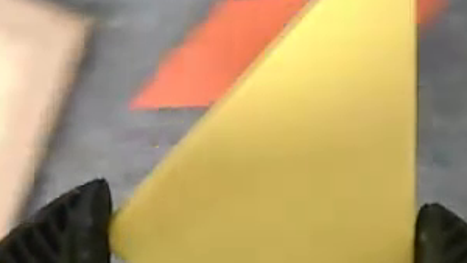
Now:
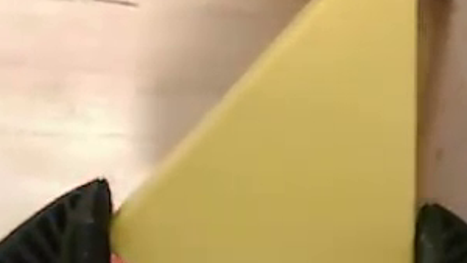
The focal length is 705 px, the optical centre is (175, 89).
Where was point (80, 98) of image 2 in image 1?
out of view
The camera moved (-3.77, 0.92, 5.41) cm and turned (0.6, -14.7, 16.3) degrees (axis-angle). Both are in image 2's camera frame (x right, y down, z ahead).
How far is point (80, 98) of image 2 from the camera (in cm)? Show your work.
Match in image 1: out of view, so can't triangulate
Depth by eye ~ 14.0 cm
